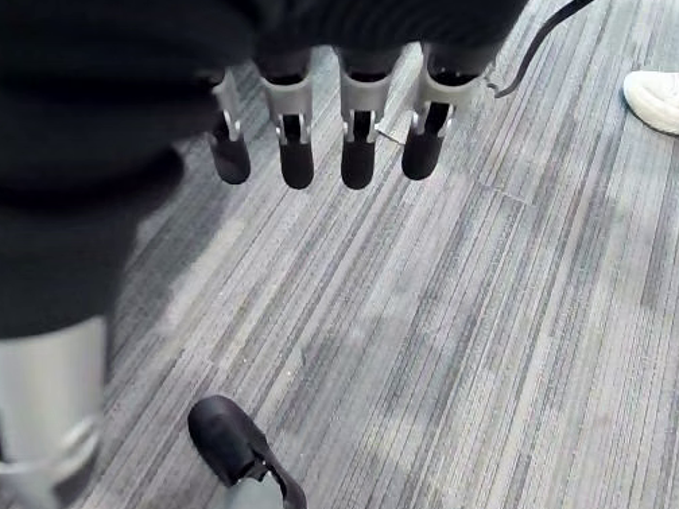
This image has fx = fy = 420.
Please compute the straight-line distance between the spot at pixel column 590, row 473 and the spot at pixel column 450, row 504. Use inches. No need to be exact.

approx. 8 inches

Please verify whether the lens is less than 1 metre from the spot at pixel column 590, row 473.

yes

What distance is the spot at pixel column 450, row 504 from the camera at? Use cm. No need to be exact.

approx. 52 centimetres

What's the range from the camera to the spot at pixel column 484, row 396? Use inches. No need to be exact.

approx. 23 inches

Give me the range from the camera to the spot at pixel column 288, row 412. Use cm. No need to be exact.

approx. 56 centimetres

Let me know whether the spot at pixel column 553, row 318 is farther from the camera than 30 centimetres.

yes

